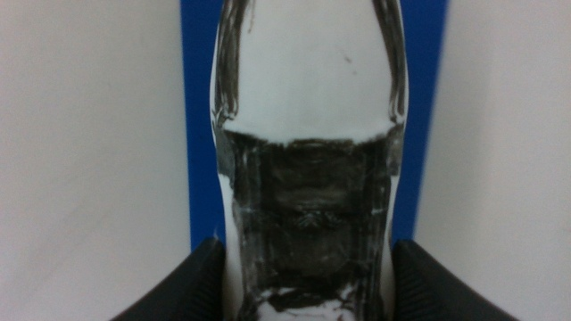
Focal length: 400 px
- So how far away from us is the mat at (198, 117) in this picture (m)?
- About 0.163 m.
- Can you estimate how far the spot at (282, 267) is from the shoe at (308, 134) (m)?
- Straight line: 0.030 m.
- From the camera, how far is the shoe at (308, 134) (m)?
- Roughly 0.085 m from the viewpoint.
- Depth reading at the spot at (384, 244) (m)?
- Around 0.131 m.
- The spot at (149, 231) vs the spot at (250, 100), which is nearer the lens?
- The spot at (250, 100), I think.
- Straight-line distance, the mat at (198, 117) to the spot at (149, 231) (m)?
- My estimate is 0.056 m.
